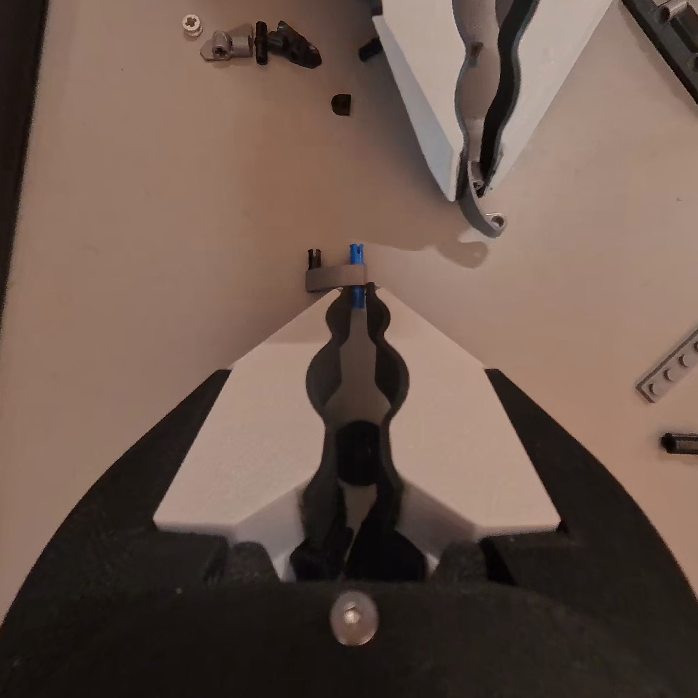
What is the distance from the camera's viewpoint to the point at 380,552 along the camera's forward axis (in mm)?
157

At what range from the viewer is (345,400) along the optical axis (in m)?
0.162

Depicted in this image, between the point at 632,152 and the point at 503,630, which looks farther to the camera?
the point at 632,152

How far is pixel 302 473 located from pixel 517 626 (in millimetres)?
37

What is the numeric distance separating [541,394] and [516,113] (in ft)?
0.326

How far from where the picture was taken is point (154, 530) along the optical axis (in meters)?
0.065

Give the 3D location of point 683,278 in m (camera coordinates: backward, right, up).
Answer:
(-0.161, 0.133, 0.028)

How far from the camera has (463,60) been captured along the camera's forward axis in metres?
0.113

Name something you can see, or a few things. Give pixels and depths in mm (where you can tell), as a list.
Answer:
- blue pin (355,258): 150 mm
- curved grey shell assembly (692,41): 156 mm
- short grey beam (332,276)

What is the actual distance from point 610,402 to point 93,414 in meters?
0.199

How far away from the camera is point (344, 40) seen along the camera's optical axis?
173 mm

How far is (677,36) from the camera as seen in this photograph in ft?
0.525

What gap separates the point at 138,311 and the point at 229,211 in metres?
0.054

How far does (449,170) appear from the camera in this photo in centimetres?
13.9

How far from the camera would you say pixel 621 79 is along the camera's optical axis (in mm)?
168

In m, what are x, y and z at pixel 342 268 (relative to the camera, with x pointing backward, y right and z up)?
(-0.148, -0.002, 0.029)
